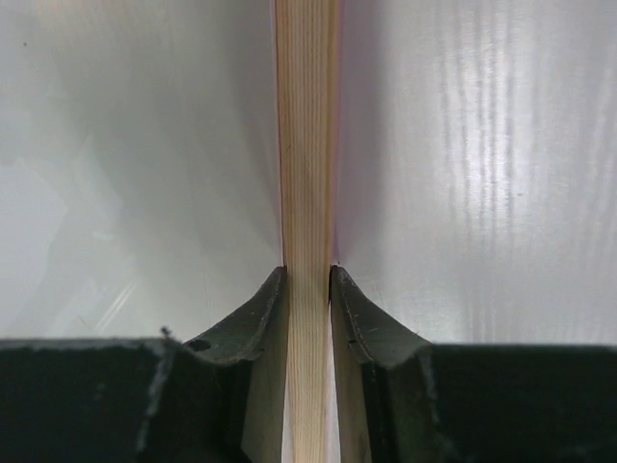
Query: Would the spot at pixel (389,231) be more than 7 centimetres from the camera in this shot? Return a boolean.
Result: True
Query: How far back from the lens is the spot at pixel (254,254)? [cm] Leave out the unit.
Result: 15.3
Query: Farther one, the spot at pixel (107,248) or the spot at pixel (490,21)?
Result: spot at pixel (107,248)
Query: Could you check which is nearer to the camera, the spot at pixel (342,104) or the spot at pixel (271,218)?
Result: spot at pixel (342,104)
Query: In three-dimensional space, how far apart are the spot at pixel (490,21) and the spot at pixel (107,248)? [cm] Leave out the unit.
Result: 16.7
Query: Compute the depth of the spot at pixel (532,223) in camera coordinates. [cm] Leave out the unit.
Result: 12.8
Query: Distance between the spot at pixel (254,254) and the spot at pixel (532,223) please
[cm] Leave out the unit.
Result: 10.3
